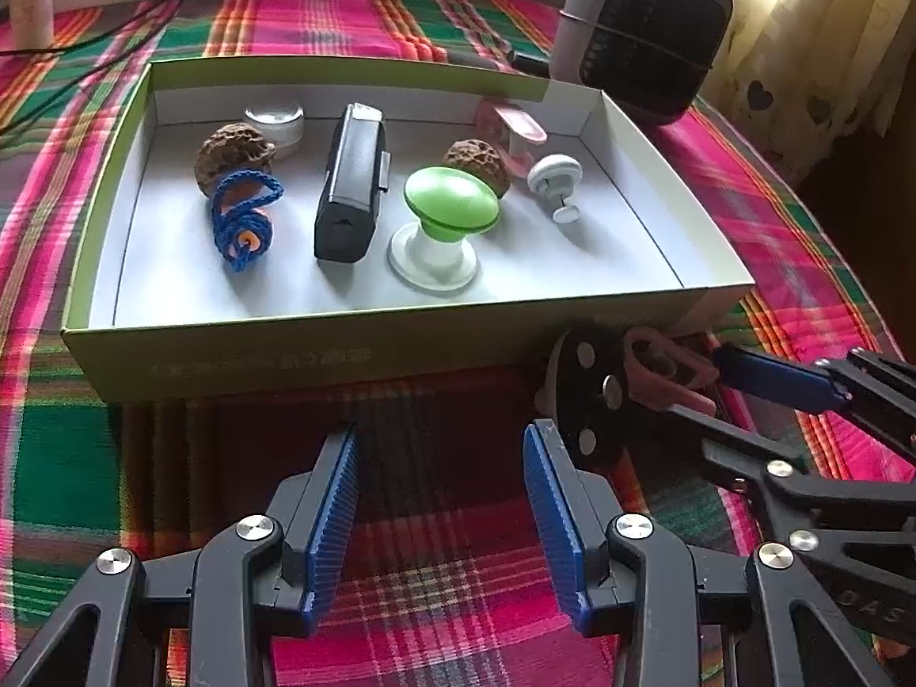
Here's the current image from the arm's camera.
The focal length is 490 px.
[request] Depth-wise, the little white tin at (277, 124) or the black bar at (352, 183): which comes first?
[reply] The black bar
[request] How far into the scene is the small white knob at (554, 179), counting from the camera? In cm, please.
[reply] Approximately 21.3 centimeters
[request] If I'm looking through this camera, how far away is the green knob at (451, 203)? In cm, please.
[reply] Approximately 15.7 centimeters
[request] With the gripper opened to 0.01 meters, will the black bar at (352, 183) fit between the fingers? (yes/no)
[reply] No
